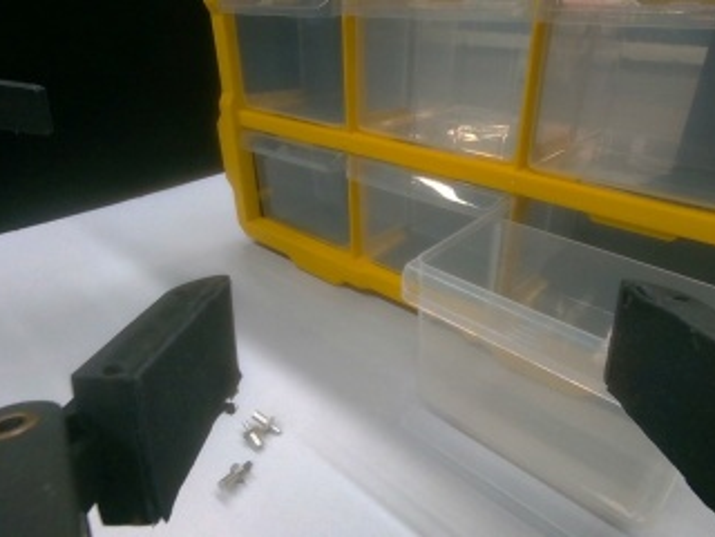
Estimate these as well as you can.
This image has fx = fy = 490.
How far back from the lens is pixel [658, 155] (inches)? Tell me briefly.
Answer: 8.3 in.
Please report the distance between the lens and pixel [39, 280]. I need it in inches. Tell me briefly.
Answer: Approximately 15.8 in.
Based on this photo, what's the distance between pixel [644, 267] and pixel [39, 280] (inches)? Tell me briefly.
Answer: Around 16.9 in.
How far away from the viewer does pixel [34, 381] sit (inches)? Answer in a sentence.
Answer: It's roughly 11.7 in from the lens.
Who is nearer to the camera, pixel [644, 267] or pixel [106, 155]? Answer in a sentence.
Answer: Pixel [644, 267] is nearer the lens.
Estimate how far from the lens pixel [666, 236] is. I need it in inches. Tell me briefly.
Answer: 8.3 in or so.
